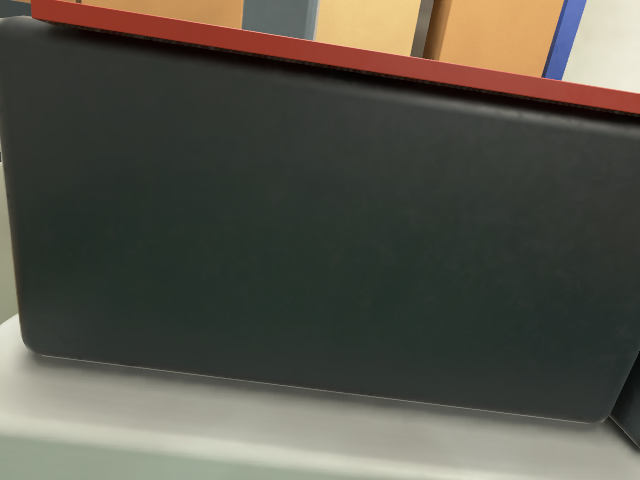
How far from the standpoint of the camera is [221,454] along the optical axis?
67.0 cm

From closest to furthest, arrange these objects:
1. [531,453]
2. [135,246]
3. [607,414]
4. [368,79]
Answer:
1. [368,79]
2. [135,246]
3. [531,453]
4. [607,414]

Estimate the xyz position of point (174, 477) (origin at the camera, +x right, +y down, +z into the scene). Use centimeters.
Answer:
(-25.6, 41.9, 67.9)

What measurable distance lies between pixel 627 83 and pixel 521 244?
295.7 cm

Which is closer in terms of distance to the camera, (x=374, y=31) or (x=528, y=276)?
(x=528, y=276)

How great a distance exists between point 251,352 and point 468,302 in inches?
17.16

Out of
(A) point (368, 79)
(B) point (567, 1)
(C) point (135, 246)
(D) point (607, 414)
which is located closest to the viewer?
(A) point (368, 79)

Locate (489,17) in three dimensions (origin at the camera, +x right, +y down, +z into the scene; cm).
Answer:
(84.8, -111.4, 192.9)

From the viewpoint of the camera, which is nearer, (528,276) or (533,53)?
(528,276)

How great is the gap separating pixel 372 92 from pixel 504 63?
1.757 metres

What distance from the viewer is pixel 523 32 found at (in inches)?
76.74

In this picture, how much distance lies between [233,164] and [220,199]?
67 mm

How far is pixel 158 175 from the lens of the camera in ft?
2.180

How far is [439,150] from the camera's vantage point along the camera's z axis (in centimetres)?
64.9

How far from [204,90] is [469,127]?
43.7 cm

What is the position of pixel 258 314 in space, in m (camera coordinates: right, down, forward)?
(-0.119, 0.144, 0.747)

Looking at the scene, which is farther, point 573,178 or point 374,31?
point 374,31

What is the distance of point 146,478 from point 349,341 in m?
0.434

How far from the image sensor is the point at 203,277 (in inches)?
28.47

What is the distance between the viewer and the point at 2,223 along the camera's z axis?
1.287m

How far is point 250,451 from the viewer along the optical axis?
0.676 meters

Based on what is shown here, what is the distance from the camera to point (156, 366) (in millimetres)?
791

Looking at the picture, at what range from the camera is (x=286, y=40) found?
1.903ft
